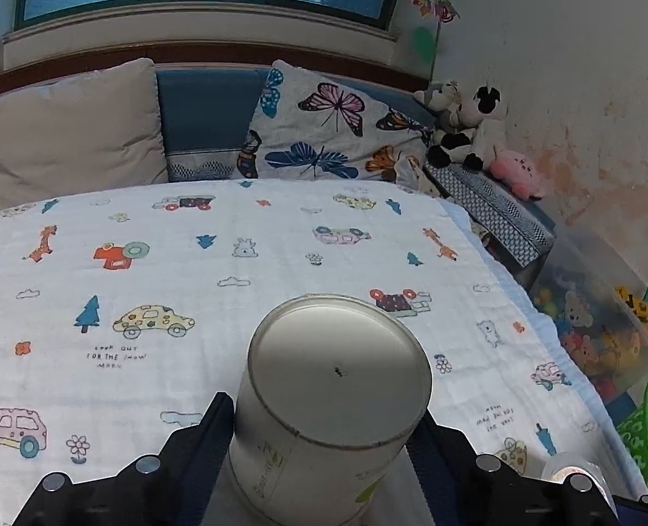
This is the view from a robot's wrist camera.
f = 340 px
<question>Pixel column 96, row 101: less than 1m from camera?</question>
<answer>Yes.</answer>
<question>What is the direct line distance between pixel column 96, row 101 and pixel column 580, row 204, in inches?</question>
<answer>56</answer>
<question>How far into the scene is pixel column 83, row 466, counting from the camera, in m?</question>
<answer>0.11</answer>
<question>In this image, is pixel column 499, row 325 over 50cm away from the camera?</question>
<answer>No.</answer>
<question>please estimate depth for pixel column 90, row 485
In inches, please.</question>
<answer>2</answer>
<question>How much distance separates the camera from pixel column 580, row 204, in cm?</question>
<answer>86</answer>
